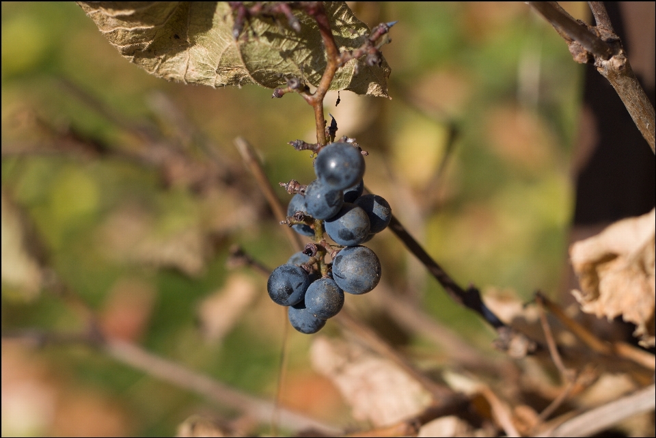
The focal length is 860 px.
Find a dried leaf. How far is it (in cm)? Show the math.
Position in the image: (370, 382)
Endpoints: (312, 346), (417, 413)
Size in pixels = sqrt((417 - 312)^2 + (413 - 346)^2) = 125 px
Physical size: about 4.5 cm
Depth = focal length * physical size / size in pixels = 860 * 4.5 / 125 = 31.0 cm
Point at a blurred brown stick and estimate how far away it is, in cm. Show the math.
Position in the image: (266, 187)
Endpoints: (238, 137), (300, 250)
Size in pixels = sqrt((300 - 238)^2 + (250 - 137)^2) = 129 px
Physical size: about 4.2 cm
Depth = focal length * physical size / size in pixels = 860 * 4.2 / 129 = 28.0 cm
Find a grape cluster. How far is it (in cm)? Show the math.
Position in the image: (343, 227)
Endpoints: (306, 333), (354, 147)
Size in pixels = sqrt((354 - 306)^2 + (333 - 147)^2) = 192 px
Physical size: about 4.8 cm
Depth = focal length * physical size / size in pixels = 860 * 4.8 / 192 = 21.5 cm
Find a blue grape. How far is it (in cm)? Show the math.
Position in the image: (339, 165)
Endpoints: (314, 163), (363, 167)
Size in pixels = sqrt((363 - 314)^2 + (167 - 163)^2) = 49 px
Physical size: about 1.2 cm
Depth = focal length * physical size / size in pixels = 860 * 1.2 / 49 = 21.1 cm
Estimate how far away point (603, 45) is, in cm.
21.4
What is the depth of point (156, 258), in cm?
41.4
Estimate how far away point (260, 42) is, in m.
0.22
